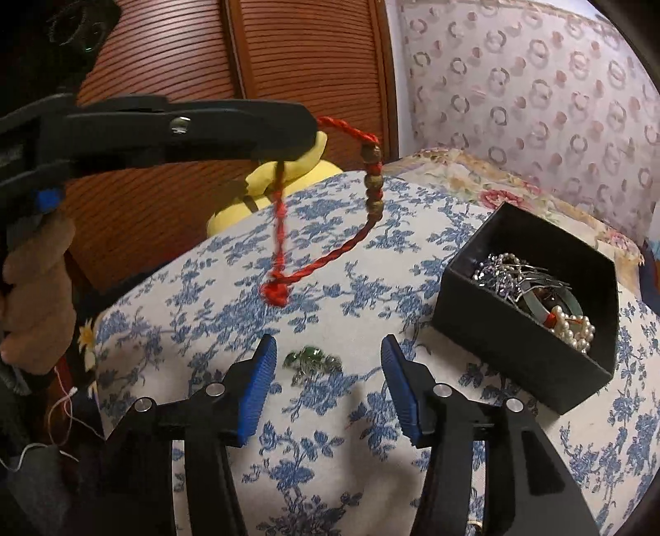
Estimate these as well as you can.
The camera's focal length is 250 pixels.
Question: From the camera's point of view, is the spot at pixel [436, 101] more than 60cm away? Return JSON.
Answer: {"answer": true}

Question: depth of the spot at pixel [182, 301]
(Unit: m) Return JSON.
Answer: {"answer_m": 0.228}

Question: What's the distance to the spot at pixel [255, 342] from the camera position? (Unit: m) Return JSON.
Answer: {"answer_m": 0.184}

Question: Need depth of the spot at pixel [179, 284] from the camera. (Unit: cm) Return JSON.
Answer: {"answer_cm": 25.0}

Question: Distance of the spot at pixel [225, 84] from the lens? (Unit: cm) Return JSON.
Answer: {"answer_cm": 57.1}

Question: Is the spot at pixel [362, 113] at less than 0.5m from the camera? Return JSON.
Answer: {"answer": false}

